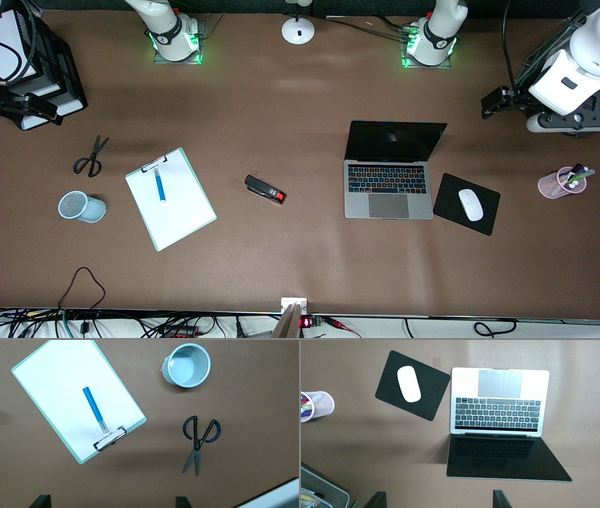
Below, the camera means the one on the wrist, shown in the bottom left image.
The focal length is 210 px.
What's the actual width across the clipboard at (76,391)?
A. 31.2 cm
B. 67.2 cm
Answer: A
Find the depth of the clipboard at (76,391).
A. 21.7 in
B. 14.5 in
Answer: A
